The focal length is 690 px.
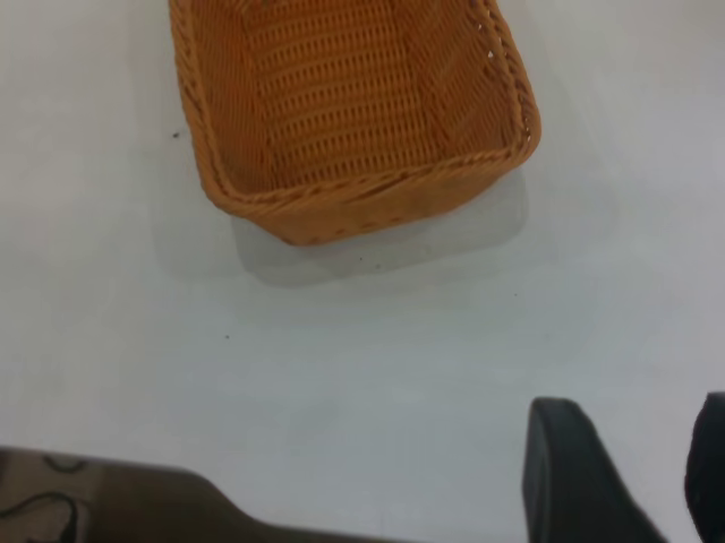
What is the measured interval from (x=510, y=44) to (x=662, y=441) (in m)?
0.257

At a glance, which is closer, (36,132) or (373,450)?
(373,450)

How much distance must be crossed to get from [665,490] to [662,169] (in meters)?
0.221

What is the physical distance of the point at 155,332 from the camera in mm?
459

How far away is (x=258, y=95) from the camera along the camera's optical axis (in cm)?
51.9

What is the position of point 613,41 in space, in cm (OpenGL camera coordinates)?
(19.9, 18.3, -53.8)

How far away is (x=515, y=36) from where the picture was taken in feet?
1.790

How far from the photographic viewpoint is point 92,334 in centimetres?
46.1

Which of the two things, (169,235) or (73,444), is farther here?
(169,235)

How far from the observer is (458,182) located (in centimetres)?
39.6

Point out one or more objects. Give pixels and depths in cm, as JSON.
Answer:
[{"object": "basket", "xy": [374, 197], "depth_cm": 38.0}]

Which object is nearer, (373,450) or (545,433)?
(545,433)

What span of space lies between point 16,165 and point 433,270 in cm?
32.1

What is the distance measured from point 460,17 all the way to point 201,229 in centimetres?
23.1

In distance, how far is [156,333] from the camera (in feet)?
1.504

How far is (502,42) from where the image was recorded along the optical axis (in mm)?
433

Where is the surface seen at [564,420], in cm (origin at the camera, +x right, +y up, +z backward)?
(3.4, -2.4, -11.4)

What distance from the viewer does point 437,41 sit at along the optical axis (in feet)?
1.640
